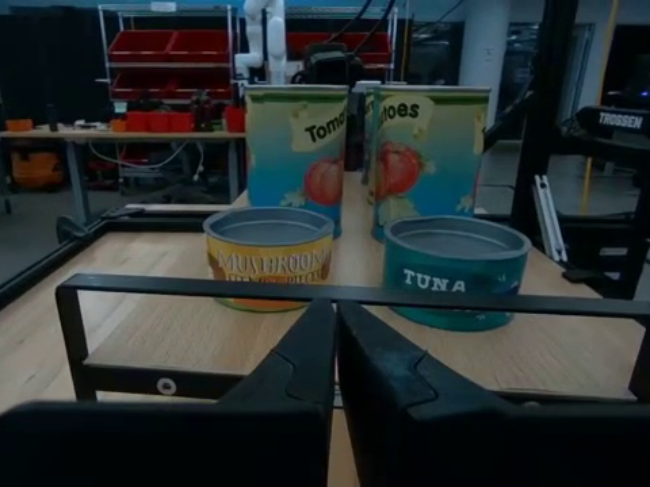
Input: Of the spot at pixel (152, 192) and the spot at pixel (423, 57), which sits deeper in the scene?
A: the spot at pixel (152, 192) B: the spot at pixel (423, 57)
Output: B
Input: distance camera the spot at pixel (463, 123)
A: 26 centimetres B: 11 centimetres C: 17 centimetres
Output: A
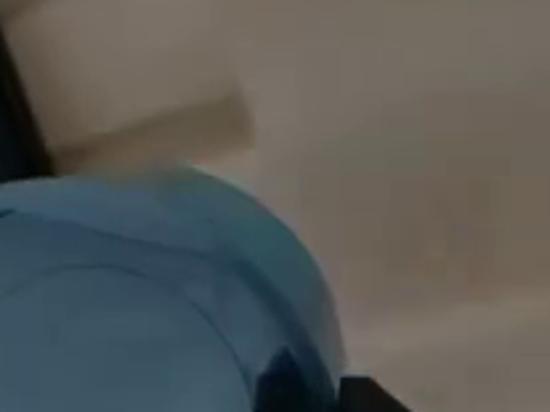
Input: Of the spot at pixel (57, 224) and the spot at pixel (421, 219), which sits deeper in the scene?
A: the spot at pixel (57, 224) B: the spot at pixel (421, 219)
Output: B
Input: distance camera the spot at pixel (503, 208)
A: 9 centimetres B: 17 centimetres
Output: B
